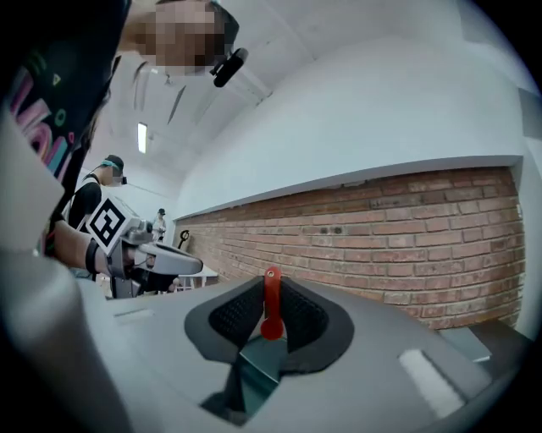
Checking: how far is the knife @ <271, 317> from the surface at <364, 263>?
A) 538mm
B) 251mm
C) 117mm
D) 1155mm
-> A) 538mm
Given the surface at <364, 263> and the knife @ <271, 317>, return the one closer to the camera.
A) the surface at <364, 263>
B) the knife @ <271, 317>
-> B) the knife @ <271, 317>
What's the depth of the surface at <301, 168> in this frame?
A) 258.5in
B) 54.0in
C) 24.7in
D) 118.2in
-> C) 24.7in
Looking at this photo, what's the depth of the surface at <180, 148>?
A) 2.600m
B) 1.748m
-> A) 2.600m
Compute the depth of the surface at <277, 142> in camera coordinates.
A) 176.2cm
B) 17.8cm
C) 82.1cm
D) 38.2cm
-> C) 82.1cm
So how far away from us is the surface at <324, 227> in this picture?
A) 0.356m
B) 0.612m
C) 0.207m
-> B) 0.612m
